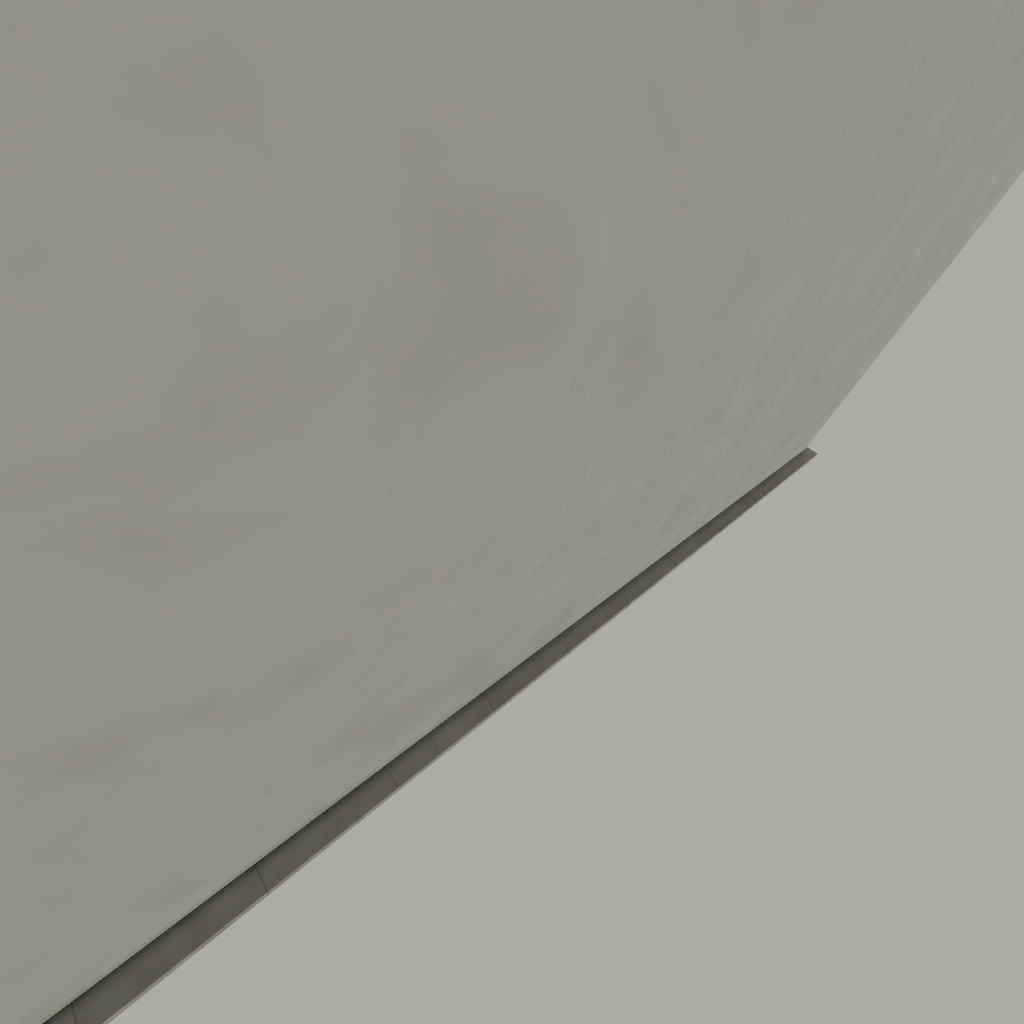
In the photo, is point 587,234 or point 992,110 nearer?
point 587,234

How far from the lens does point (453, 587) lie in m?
1.302

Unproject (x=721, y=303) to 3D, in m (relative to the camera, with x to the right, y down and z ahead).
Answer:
(0.555, -0.552, 1.284)

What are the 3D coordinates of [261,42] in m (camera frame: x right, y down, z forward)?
(-0.205, -0.384, 0.396)

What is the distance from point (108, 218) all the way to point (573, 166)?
561 mm

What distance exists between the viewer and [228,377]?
551 mm

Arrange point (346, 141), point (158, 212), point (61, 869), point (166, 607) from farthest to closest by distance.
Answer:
point (61, 869)
point (166, 607)
point (346, 141)
point (158, 212)

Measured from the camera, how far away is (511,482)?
3.758 feet

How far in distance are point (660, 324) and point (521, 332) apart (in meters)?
0.470

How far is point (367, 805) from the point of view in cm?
182.8

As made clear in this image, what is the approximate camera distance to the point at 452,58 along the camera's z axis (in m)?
0.496

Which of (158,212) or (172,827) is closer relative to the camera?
(158,212)

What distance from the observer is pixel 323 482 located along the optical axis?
749 mm

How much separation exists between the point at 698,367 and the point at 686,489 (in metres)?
0.982

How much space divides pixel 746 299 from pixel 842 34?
558 mm

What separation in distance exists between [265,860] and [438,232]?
6.611 ft

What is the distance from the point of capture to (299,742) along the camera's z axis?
4.197ft

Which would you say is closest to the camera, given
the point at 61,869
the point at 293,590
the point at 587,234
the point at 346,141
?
the point at 346,141

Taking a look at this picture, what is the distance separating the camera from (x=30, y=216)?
0.373 metres

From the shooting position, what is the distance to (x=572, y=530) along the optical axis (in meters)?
1.639

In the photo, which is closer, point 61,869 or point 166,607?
point 166,607

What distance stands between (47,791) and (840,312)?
9.570 feet

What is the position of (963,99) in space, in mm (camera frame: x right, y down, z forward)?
(1402, -1280, 1505)
